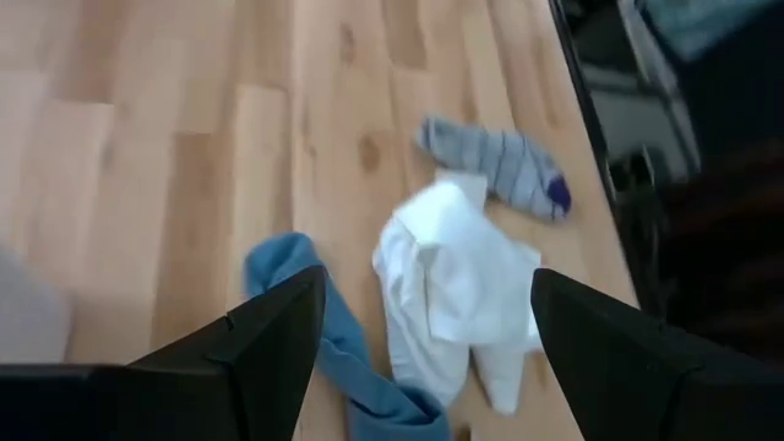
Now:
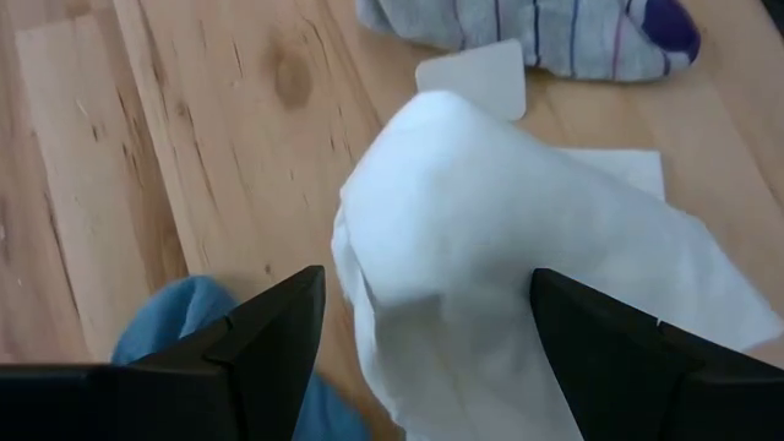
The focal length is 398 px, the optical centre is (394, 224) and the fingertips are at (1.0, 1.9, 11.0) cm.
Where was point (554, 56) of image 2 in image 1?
[502, 189]
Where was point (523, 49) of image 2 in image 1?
[488, 181]
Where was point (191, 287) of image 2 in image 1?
[297, 237]
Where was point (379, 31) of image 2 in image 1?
[423, 148]
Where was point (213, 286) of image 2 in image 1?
[308, 241]
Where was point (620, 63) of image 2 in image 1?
[533, 204]
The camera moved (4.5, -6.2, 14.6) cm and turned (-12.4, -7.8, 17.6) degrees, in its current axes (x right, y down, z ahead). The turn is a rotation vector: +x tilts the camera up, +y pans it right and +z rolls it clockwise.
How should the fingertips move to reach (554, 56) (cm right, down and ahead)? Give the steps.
Match in image 1: (502, 189)
Lens distortion: small, but there's too little parallax to triangulate reliably
Estimated depth ≈ 19.2 cm
Right of the camera = (x - centre x) * depth / focal length = (554 - 394) * 19.2 / 398 = 7.7 cm
Down from the camera = (y - centre y) * depth / focal length = (56 - 224) * 19.2 / 398 = -8.1 cm
From the fingertips = (right, down, depth) - fingertips = (7.7, -8.1, 19.2) - (1.0, 1.9, 11.0) = (6.7, -10.0, 8.2) cm
Between the fingers? no
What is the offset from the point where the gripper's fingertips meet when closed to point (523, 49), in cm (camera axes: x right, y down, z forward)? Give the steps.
Match in image 1: (488, 181)
Lens distortion: small
Corrected for the turn = (488, 181) rotated by (12.4, 7.8, -17.6) degrees = (521, 49)
Parallax in x = 521 - 523 = -2 px, too small to triangulate
Estimated depth ≈ 19.2 cm
Right of the camera = (x - centre x) * depth / focal length = (523 - 394) * 19.2 / 398 = 6.2 cm
Down from the camera = (y - centre y) * depth / focal length = (49 - 224) * 19.2 / 398 = -8.4 cm
From the fingertips = (right, down, depth) - fingertips = (6.2, -8.4, 19.2) - (1.0, 1.9, 11.0) = (5.2, -10.3, 8.2) cm
Between the fingers? no
